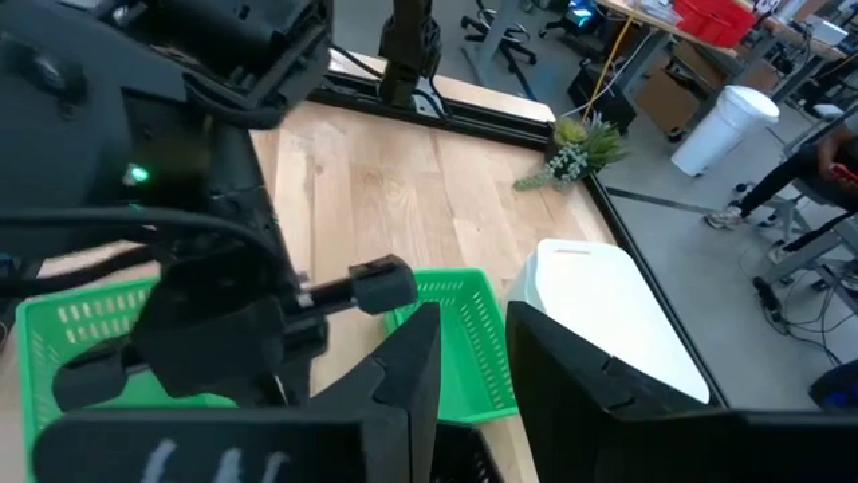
1. What lateral offset separates the green basket seen at (477, 400) from the gripper's fingertips?
A. 3cm to the left
B. 3cm to the right
B. 3cm to the right
2. What's the camera's distance to the green basket seen at (477, 400)?
A. 12cm
B. 42cm
C. 23cm
B. 42cm
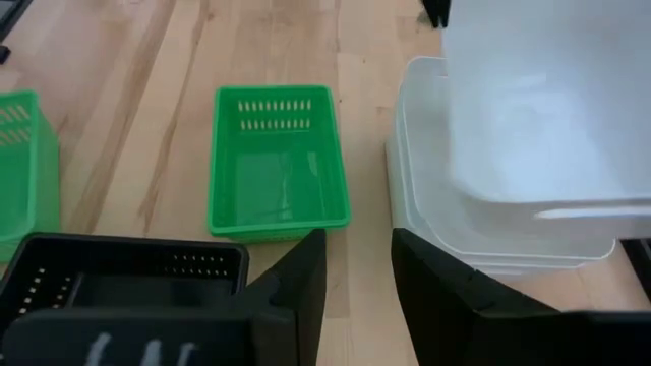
3. What lateral offset separates the green basket seen at (279, 191) from the gripper's fingertips?
A. 6cm to the left
B. 6cm to the right
A. 6cm to the left
4. What's the camera's distance to the green basket seen at (279, 191)?
A. 112cm
B. 208cm
C. 32cm
D. 60cm
C. 32cm
